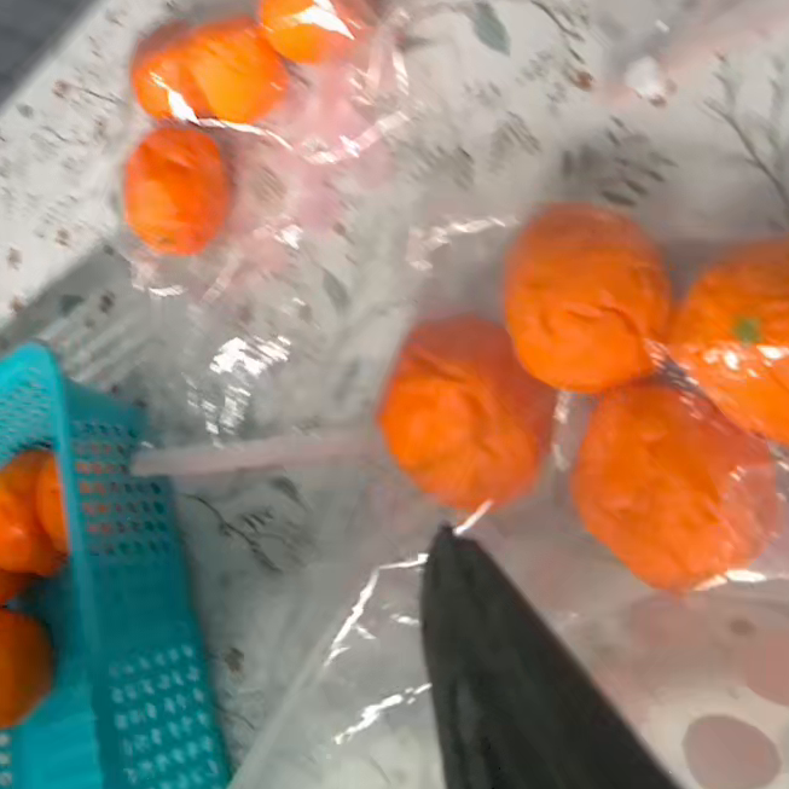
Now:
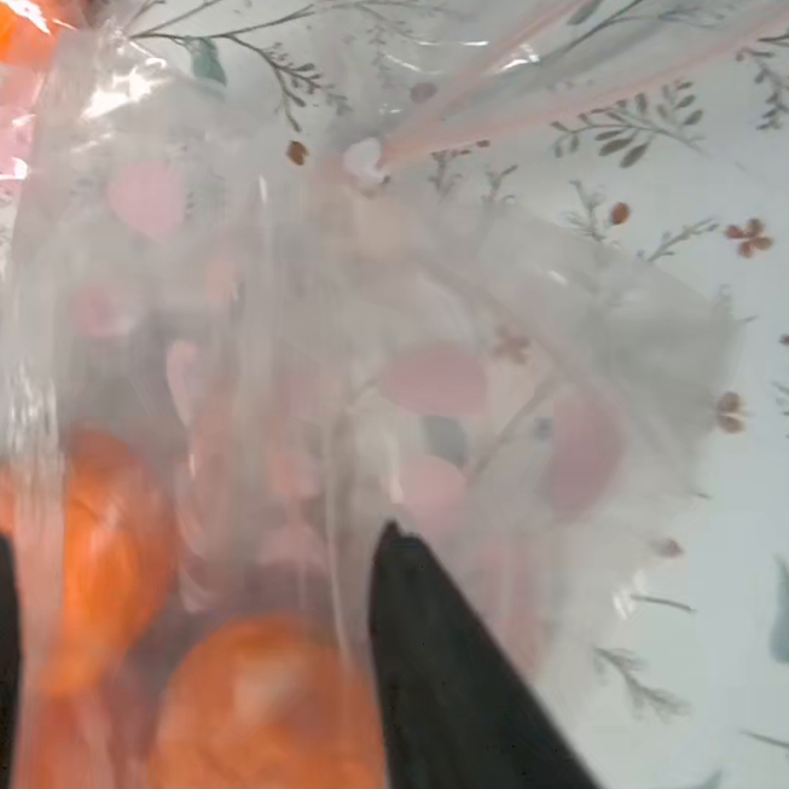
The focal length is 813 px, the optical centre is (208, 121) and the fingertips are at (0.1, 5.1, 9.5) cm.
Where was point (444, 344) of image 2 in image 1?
[754, 219]
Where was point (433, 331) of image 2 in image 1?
[742, 210]
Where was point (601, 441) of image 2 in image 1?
out of view
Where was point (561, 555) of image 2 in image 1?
out of view
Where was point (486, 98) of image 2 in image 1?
out of view
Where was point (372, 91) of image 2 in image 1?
[643, 11]
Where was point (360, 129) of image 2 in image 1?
[636, 49]
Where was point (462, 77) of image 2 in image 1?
out of view
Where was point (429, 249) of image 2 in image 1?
[725, 139]
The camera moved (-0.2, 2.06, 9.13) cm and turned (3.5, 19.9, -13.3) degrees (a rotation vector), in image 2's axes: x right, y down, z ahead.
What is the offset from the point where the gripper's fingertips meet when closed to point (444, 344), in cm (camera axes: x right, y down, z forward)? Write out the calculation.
Match in image 1: (754, 219)
Lens distortion: small
With the camera's turn undone = (754, 219) rotated by (-3.5, -19.9, 13.3) degrees = (381, 330)
Disparity in x = 381 − 444 = -63 px
Pixels from centre = 381 − 208 = 173 px
Depth = (focal length × move right − pixels from centre × move ahead) / disparity = (813 × (-0.2) − 173 × 9.13) / (-63) = (-162.6 − 1579.49) / (-63) = -1742.09 / (-63) = 27.7 cm
Right of the camera ≈ 8.0 cm
Down from the camera ≈ 7.1 cm
From the fingertips = (right, down, depth) − fingertips = (8.0, 7.1, 27.7) − (0.1, 5.1, 9.5) = (7.9, 2.0, 18.2) cm
Between the fingers? no
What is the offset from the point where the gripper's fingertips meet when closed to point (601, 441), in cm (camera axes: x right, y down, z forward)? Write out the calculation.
Match in image 1: out of view, so can't triangulate
Depth by eye ≈ 26.5 cm
Right of the camera ≈ 12.8 cm
Down from the camera ≈ 9.8 cm
From the fingertips = (right, down, depth) − fingertips = (12.8, 9.8, 26.5) − (0.1, 5.1, 9.5) = (12.7, 4.7, 17.0) cm
Between the fingers? no
